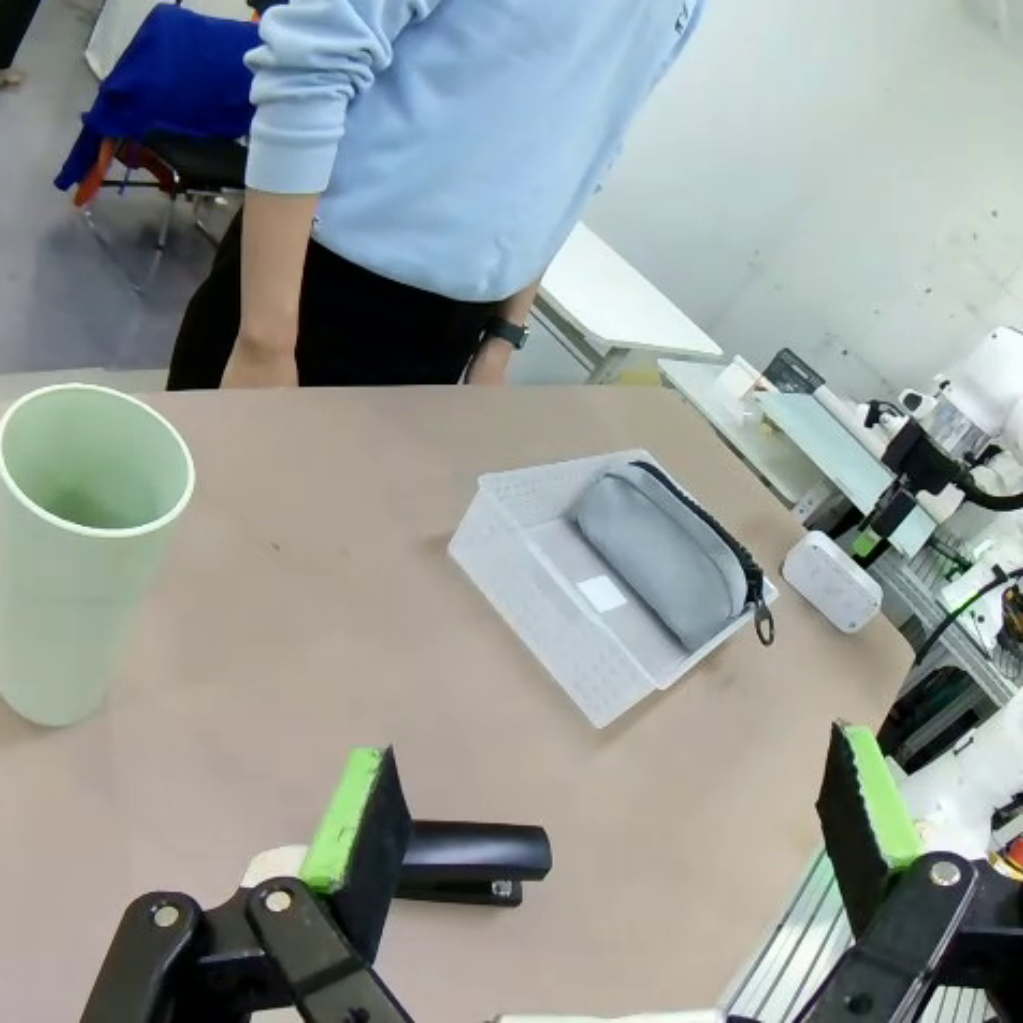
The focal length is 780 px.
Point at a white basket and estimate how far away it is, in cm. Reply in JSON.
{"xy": [519, 544], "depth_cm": 58.0}
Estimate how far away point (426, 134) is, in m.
0.693
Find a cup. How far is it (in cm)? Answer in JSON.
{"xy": [93, 465], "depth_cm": 31.6}
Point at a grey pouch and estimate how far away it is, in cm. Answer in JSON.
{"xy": [671, 551], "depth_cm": 72.2}
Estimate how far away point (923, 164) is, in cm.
266.6
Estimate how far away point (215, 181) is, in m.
2.013
